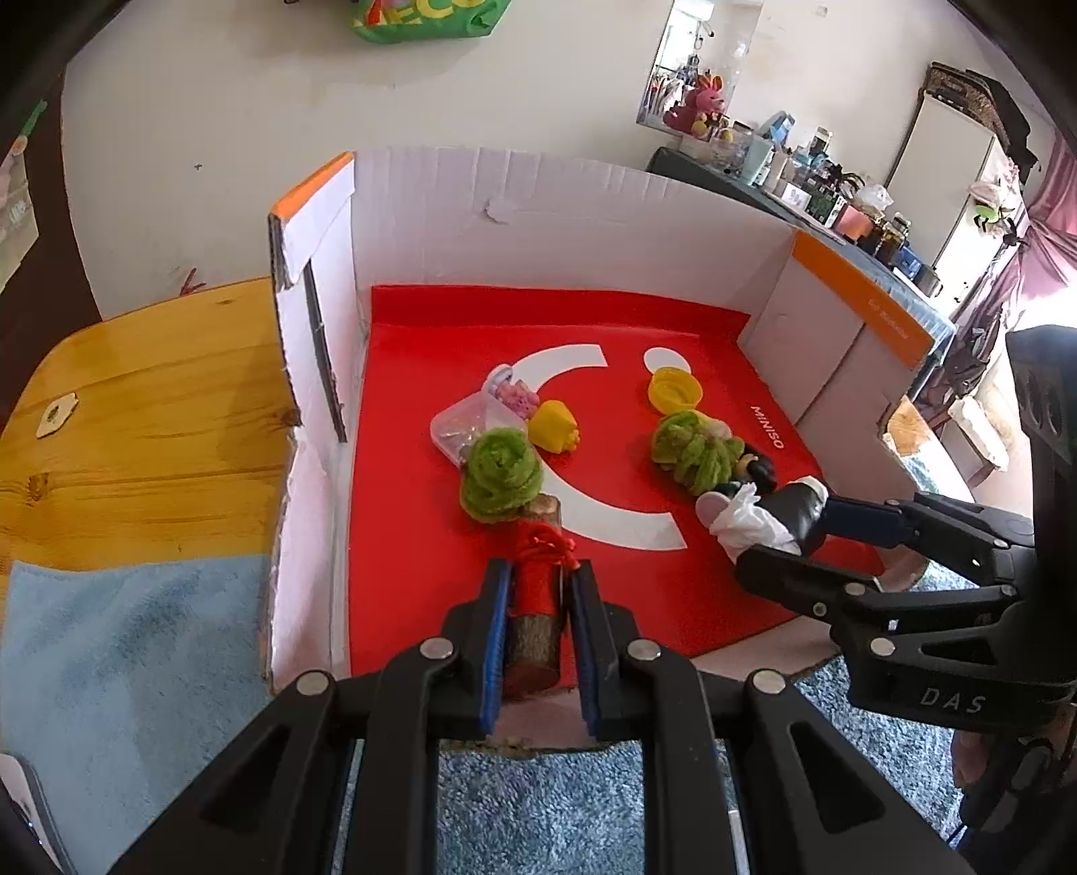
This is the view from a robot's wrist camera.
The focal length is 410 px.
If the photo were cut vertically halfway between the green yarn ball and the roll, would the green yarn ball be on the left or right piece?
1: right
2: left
2
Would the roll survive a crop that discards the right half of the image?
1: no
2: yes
1
